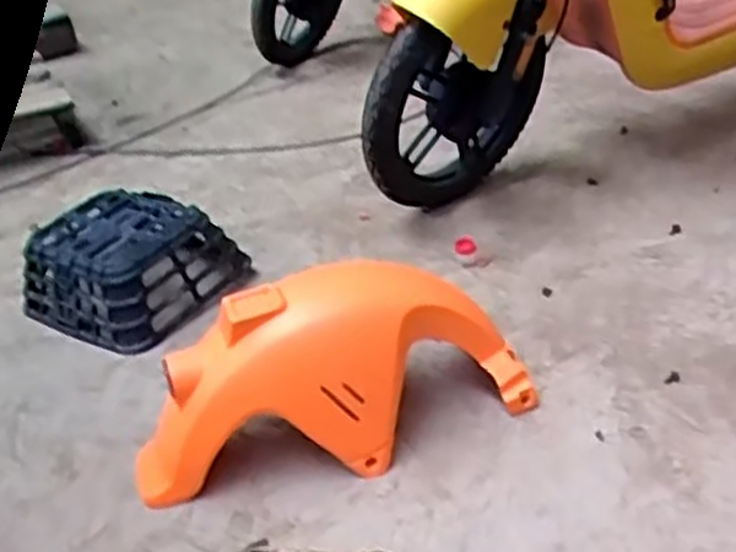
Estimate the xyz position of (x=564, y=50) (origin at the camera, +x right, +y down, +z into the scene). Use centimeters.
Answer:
(44.4, -50.8, 194.4)

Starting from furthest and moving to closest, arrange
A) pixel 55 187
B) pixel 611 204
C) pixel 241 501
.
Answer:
1. pixel 55 187
2. pixel 611 204
3. pixel 241 501

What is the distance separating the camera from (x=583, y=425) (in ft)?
3.26

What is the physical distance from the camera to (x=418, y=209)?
1.51 meters

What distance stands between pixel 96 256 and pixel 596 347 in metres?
0.73

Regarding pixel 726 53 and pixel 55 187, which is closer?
pixel 726 53

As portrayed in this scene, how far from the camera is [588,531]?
855 mm

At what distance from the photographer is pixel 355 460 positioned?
968 millimetres

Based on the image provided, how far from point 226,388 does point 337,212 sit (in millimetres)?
687

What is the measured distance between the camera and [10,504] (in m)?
1.01

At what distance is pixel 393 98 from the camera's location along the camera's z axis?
1.32 meters

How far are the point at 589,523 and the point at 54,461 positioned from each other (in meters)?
0.64

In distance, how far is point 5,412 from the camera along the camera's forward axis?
118.8 cm

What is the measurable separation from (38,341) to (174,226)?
0.882 feet

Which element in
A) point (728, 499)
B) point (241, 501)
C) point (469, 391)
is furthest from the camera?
point (469, 391)

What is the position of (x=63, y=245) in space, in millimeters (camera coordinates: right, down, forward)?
(-456, -45, 1332)

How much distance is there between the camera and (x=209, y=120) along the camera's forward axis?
211.3cm

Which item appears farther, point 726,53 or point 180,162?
point 180,162

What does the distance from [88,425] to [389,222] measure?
2.001ft

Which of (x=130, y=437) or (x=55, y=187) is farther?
(x=55, y=187)

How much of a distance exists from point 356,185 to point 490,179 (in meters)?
0.28

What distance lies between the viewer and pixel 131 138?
2.12 metres

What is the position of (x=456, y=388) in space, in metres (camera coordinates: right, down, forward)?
(0.110, 0.139, 1.072)
